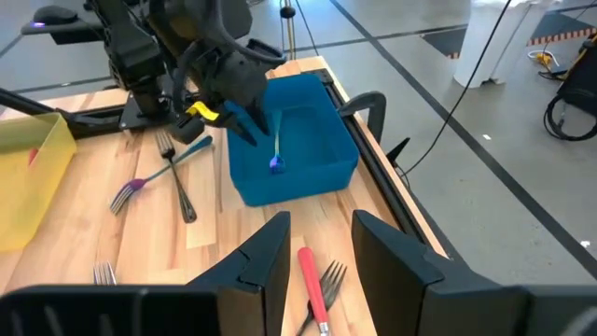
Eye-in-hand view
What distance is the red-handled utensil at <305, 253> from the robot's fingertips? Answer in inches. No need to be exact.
12 in

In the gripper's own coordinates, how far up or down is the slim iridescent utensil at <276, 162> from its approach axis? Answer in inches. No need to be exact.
Down by 4 in

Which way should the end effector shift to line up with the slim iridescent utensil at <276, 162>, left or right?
Left

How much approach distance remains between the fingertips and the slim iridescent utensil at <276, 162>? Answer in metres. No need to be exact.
0.38 m

